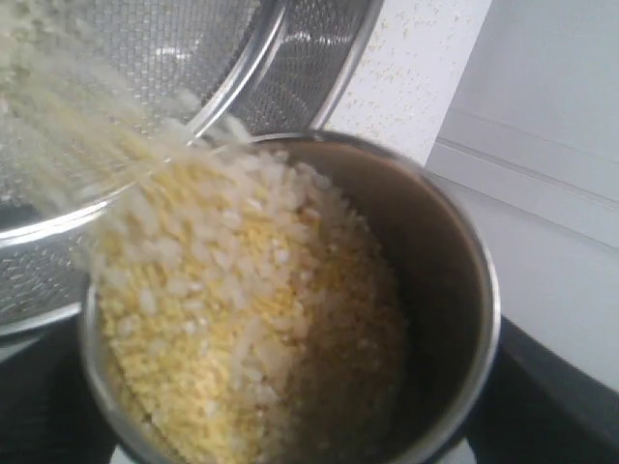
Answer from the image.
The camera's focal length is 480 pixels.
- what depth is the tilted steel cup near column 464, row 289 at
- about 97 mm
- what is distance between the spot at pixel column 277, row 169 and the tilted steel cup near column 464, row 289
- about 47 mm
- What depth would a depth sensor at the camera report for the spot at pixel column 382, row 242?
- about 115 mm
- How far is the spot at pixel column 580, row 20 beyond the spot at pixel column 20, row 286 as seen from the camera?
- about 571 mm
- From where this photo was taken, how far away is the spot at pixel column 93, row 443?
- about 89 mm
